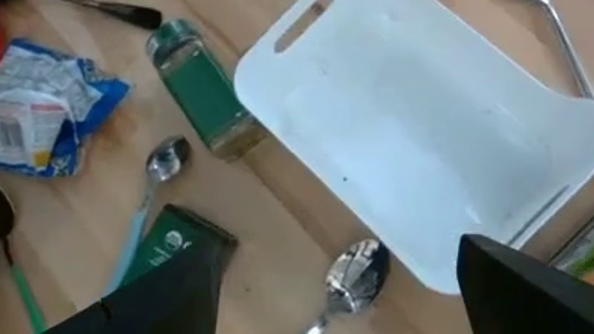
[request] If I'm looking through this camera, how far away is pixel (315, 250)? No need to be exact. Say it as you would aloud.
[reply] Three hundred sixty-one millimetres.
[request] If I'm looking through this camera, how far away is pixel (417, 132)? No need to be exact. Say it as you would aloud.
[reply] Three hundred fifty-eight millimetres.
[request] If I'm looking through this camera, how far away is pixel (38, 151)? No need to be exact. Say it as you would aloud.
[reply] Three hundred seventy-four millimetres.
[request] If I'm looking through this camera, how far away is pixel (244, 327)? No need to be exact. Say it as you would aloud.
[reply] Three hundred sixty-one millimetres.
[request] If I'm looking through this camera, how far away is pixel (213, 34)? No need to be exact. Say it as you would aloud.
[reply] Four hundred thirteen millimetres.
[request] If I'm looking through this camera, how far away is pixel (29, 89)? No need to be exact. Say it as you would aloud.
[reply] Three hundred sixty-eight millimetres.
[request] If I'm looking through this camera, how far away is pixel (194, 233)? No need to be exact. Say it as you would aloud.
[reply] Three hundred fifty-two millimetres.
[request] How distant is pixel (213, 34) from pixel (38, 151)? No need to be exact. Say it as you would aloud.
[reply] One hundred sixty-five millimetres.
